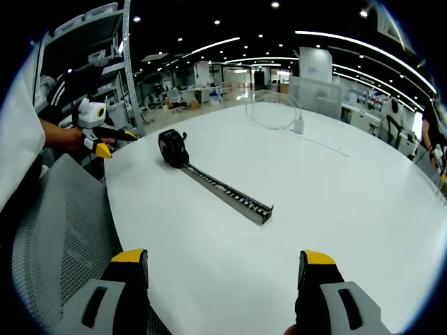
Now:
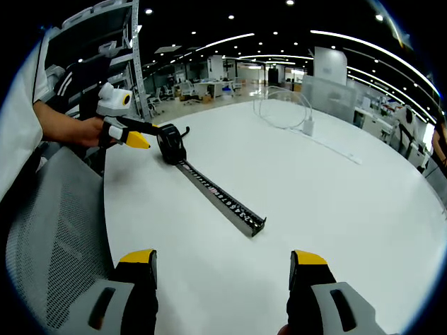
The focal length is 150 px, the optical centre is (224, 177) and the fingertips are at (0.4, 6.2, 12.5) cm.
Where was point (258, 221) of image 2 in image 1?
[266, 210]
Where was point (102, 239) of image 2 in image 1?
[115, 247]
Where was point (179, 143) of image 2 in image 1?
[181, 147]
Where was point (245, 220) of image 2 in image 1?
[255, 210]
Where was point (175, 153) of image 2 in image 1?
[178, 156]
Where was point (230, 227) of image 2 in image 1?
[240, 218]
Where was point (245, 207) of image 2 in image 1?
[253, 199]
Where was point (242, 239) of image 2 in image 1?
[254, 227]
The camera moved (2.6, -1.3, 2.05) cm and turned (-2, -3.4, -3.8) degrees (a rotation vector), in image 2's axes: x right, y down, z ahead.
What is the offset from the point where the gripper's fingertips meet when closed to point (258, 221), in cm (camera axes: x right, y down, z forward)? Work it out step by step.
Same point in image 1: (266, 210)
Lens distortion: small
Corrected for the turn = (266, 210) rotated by (2, 3.4, 3.8) degrees = (273, 208)
Shift in x = 273 - 258 = 15 px
Pixels from centre = 273 - 224 = 49 px
Depth = (focal length * move right - pixels from centre * move ahead) / shift = (150 * 2.6 - 49 * 2.05) / 15 = (390 - 100.45) / 15 = 289.55 / 15 = 19.3 cm
Right of the camera ≈ 4.5 cm
Down from the camera ≈ 6.0 cm
Offset = (right, down, depth) - fingertips = (4.5, 6.0, 19.3) - (0.4, 6.2, 12.5) = (4.1, -0.2, 6.8) cm
Would closing now pinch that exact spot? no
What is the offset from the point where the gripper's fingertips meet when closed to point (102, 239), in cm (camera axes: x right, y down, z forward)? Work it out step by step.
Same point in image 1: (115, 247)
Lens distortion: too large to triangulate
Estimated depth ≈ 20.1 cm
Right of the camera ≈ -23.8 cm
Down from the camera ≈ 12.3 cm
Offset = (right, down, depth) - fingertips = (-23.8, 12.3, 20.1) - (0.4, 6.2, 12.5) = (-24.2, 6.1, 7.6) cm
Would closing now pinch that exact spot? no
